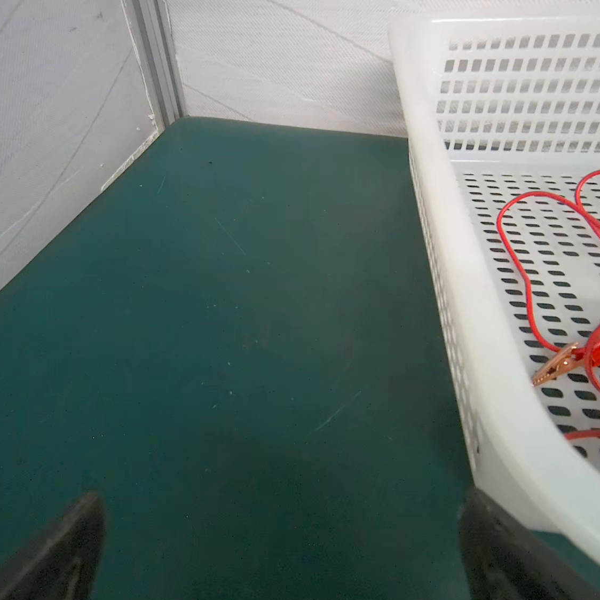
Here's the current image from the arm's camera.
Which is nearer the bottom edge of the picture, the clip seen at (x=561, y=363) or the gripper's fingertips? The gripper's fingertips.
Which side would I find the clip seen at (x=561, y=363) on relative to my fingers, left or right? Right.
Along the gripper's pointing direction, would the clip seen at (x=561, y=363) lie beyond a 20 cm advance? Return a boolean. False
